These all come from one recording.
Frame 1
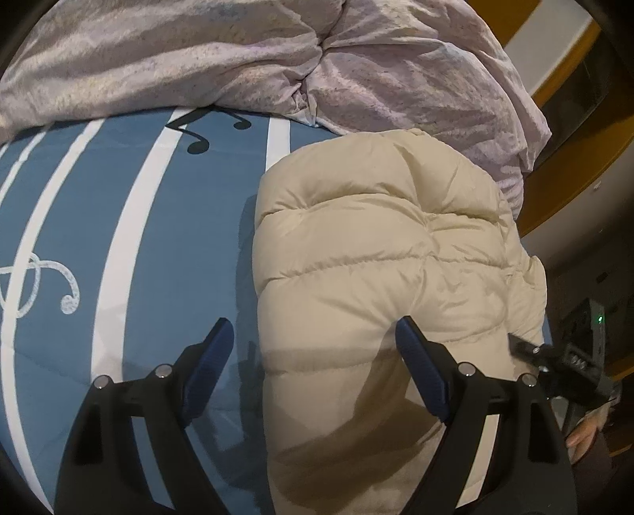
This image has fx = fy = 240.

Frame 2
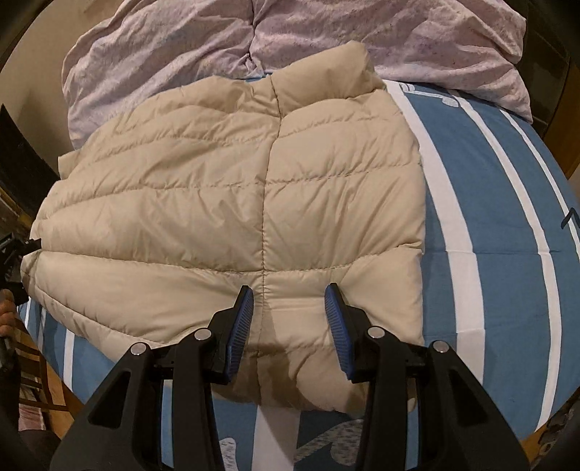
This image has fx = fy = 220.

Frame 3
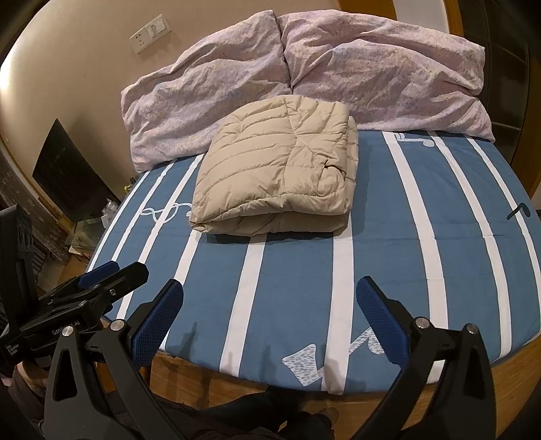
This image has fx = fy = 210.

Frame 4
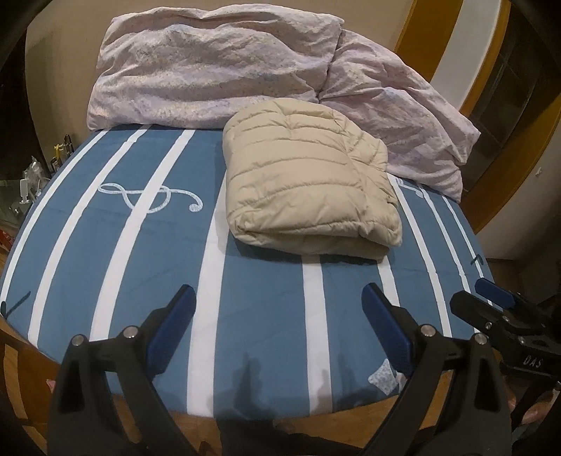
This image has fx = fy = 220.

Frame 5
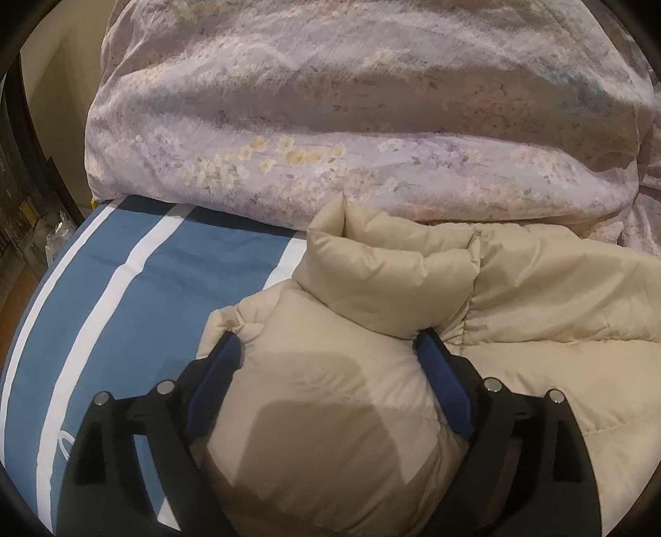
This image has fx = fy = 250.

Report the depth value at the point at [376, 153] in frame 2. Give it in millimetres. 122
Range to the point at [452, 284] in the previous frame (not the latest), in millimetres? 340
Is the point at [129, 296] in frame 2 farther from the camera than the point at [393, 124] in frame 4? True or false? False.
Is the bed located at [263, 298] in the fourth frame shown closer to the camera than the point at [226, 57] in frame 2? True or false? True.
